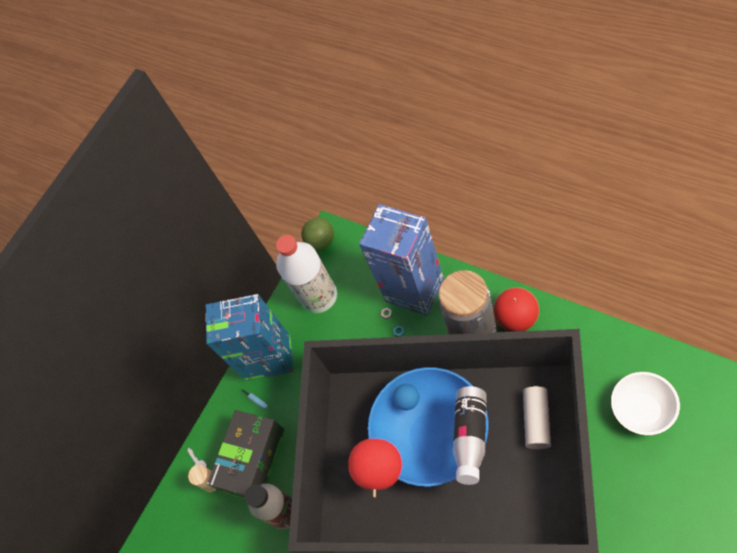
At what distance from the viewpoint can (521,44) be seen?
96.08 inches

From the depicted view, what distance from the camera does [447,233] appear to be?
7.234ft

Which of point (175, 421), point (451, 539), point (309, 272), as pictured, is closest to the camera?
point (451, 539)

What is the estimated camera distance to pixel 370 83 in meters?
2.497

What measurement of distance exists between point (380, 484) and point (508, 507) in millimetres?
198

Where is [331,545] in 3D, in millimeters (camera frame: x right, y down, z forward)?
(-49, 355, 1061)

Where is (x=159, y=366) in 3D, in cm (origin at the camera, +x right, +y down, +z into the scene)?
(-42.8, 18.4, 164.7)

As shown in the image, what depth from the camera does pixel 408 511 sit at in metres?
1.175

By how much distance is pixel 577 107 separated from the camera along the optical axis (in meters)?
2.298

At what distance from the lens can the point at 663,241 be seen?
2061 mm

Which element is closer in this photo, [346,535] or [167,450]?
[346,535]

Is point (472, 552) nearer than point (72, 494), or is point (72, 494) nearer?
point (472, 552)

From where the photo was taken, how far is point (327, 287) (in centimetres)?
131.1

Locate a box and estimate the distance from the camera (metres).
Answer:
[246,453], 1.212 metres

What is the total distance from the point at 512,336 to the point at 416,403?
17.8 cm

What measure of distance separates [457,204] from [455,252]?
0.154 meters

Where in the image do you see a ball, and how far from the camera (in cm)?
[405,396], 118.8 cm

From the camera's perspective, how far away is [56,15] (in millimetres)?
2954

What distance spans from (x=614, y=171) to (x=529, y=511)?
128.9 centimetres
